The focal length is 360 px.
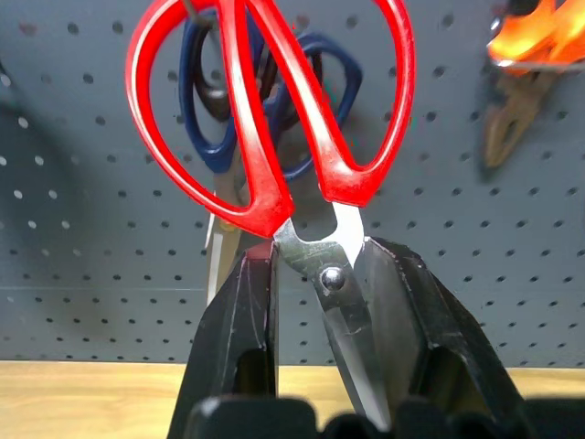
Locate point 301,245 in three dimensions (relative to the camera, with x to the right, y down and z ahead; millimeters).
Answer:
(2, 7, 97)

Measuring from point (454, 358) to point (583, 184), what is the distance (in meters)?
0.218

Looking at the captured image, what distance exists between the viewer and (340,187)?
9.4 cm

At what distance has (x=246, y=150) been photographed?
3.74 inches

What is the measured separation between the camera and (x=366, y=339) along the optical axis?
0.095 meters

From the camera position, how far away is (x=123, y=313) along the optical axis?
30.8cm

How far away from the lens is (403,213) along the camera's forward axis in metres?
0.234

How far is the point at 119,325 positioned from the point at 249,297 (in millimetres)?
294

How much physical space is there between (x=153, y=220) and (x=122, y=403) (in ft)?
0.565

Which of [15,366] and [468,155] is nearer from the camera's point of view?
[468,155]

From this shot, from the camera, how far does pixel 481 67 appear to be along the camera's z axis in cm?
18.5

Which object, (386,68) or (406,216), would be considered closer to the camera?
(386,68)

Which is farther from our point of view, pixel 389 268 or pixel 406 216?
pixel 406 216

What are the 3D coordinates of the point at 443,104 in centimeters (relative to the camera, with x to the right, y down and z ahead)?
(8.3, -6.4, 19.6)

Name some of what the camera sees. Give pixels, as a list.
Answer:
- red scissors (275, 120)

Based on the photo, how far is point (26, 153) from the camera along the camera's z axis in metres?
0.228

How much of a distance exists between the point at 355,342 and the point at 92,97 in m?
0.200

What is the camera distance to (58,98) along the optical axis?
0.207 meters
